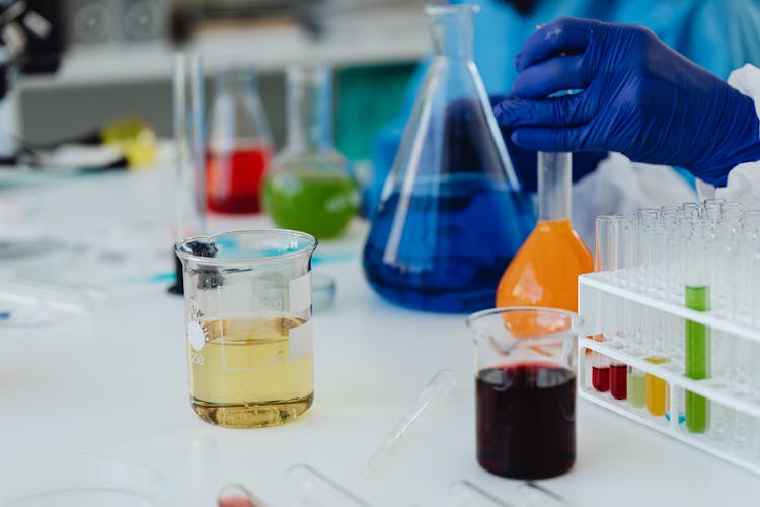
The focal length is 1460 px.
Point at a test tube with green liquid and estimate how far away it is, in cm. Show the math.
Pixel: (696, 331)
Opposite edges: (696, 432), (698, 223)
Span in pixels = √((698 - 696)² + (432 - 223)²) = 209 px
Physical span ≈ 12.3 cm
Distance from the camera = focal length × physical span / span in pixels = 1460 × 12.3 / 209 = 85.9 cm
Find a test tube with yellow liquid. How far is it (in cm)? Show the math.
Pixel: (654, 316)
Opposite edges: (650, 209), (658, 416)
Span in pixels = √((658 - 650)² + (416 - 209)²) = 207 px
Physical span ≈ 12.8 cm
Distance from the camera = focal length × physical span / span in pixels = 1460 × 12.8 / 207 = 90.3 cm
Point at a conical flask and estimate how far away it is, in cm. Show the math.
Pixel: (449, 188)
Opposite edges: (437, 309), (461, 5)
Span in pixels = √((461 - 437)² + (309 - 5)²) = 305 px
Physical span ≈ 23.5 cm
Distance from the camera = focal length × physical span / span in pixels = 1460 × 23.5 / 305 = 112.5 cm
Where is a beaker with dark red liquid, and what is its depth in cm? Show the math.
Pixel: (526, 390)
Opposite edges: (522, 307), (528, 478)
Span in pixels = √((528 - 522)² + (478 - 307)²) = 171 px
Physical span ≈ 9.6 cm
Distance from the camera = focal length × physical span / span in pixels = 1460 × 9.6 / 171 = 82.0 cm
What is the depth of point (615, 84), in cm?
98.1
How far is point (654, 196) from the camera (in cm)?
122.3
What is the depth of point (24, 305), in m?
1.15
